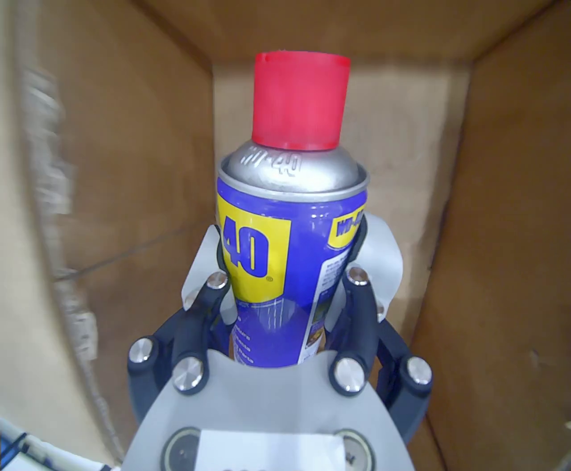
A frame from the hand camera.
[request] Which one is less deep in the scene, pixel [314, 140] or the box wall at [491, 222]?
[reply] pixel [314, 140]
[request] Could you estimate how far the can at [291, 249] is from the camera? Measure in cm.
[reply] roughly 7.9 cm
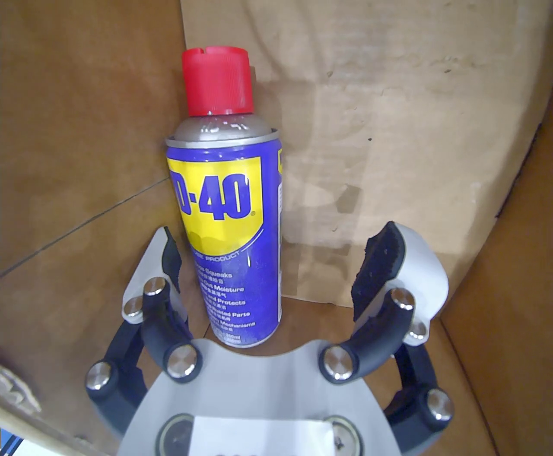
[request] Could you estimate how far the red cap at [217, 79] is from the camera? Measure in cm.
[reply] roughly 8.5 cm
